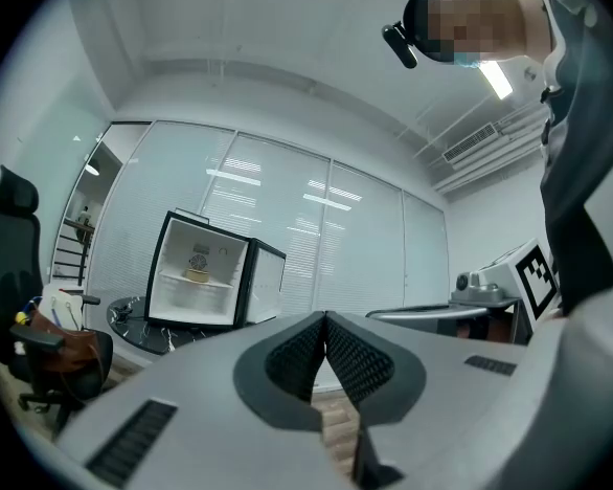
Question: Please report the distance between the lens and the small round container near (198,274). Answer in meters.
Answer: 0.660 meters

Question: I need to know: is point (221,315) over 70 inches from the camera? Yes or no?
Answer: no

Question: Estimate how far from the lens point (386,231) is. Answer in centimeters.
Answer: 170.4 centimeters

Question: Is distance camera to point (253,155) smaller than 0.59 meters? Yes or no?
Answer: no

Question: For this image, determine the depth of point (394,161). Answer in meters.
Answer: 1.936 meters

